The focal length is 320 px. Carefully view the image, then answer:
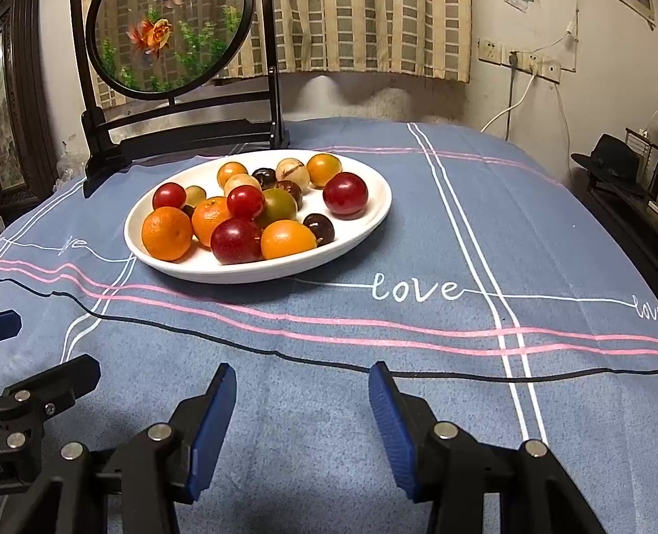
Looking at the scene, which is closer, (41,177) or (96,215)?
(96,215)

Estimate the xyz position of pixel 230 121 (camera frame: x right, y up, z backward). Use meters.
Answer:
(-0.150, 0.231, -0.448)

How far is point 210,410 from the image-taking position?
82 millimetres

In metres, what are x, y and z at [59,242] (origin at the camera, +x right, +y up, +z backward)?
(-0.346, 0.040, -0.303)

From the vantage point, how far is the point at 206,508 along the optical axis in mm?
108

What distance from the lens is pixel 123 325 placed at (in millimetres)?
200

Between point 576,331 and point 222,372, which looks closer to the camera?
point 222,372

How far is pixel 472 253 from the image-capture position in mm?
252

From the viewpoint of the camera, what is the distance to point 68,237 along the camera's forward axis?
0.311 m

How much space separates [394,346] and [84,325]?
0.768 feet

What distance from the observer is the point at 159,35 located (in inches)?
13.63

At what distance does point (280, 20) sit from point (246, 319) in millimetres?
948

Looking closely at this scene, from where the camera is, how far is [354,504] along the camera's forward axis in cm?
11.4

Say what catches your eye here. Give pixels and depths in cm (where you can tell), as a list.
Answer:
- cloth (413, 345): 18.4 cm
- round goldfish screen (174, 34): 35.0 cm
- white oval plate (350, 232)

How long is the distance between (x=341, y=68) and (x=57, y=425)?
41.01 inches

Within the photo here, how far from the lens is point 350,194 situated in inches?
10.97

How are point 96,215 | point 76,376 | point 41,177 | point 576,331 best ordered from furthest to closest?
point 41,177
point 96,215
point 576,331
point 76,376

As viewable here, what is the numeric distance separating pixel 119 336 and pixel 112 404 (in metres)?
0.059
